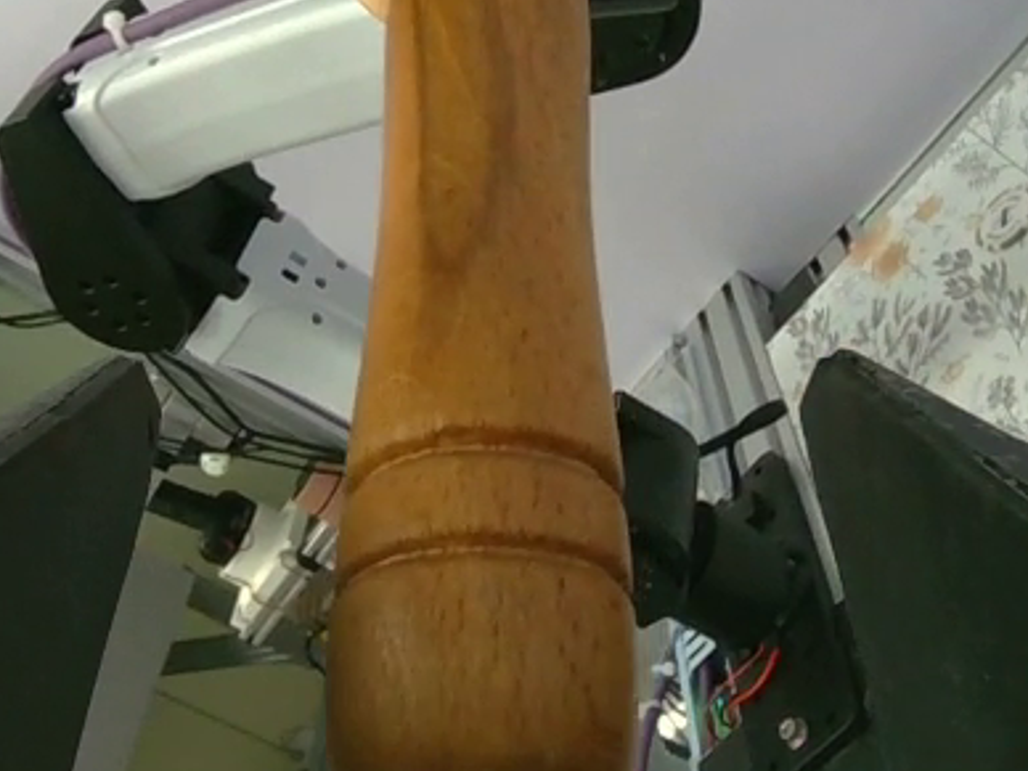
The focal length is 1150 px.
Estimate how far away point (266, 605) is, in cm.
151.1
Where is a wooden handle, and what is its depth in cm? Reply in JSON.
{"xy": [478, 642], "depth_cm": 9.2}
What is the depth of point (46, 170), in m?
0.45
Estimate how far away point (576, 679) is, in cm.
9.2
